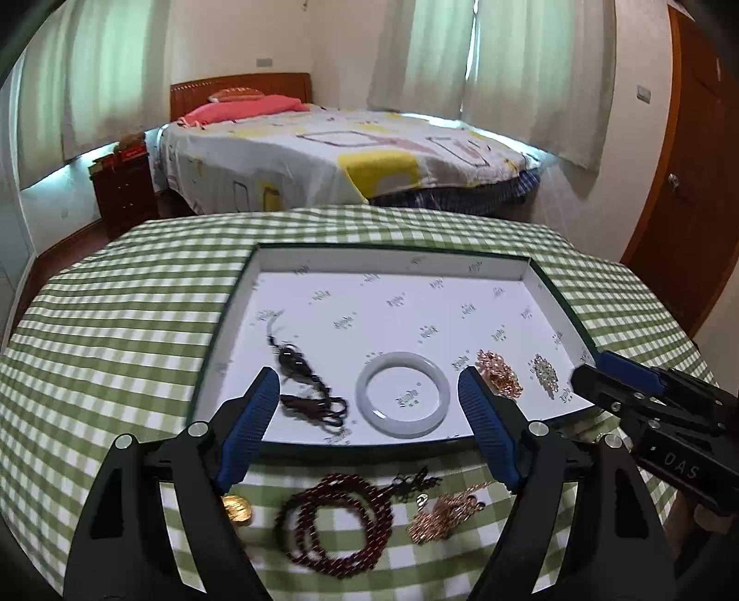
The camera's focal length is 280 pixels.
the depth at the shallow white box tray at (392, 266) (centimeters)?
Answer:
31.1 cm
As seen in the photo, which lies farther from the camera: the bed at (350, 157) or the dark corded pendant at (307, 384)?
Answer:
the bed
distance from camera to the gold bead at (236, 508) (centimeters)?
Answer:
12.1 cm
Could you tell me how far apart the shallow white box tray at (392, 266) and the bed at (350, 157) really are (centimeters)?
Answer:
29.8 cm
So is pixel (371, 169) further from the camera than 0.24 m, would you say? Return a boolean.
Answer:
true
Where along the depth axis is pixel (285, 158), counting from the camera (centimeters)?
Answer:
54.3 cm
